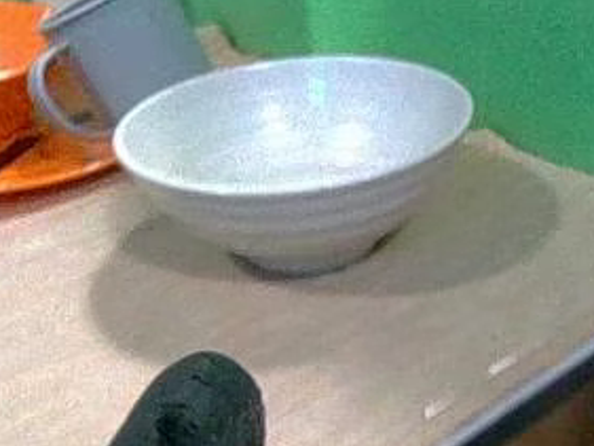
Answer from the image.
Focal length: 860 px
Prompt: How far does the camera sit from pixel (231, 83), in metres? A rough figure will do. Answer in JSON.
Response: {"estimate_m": 0.44}

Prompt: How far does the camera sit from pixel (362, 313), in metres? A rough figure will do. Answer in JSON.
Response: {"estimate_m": 0.35}

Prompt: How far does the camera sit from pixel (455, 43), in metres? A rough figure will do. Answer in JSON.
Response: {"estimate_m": 0.48}

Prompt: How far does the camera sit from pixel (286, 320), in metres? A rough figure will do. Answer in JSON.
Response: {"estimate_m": 0.35}

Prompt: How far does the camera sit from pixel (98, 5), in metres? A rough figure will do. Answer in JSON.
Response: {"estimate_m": 0.47}

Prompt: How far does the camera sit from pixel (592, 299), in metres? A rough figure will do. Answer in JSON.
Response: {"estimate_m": 0.33}

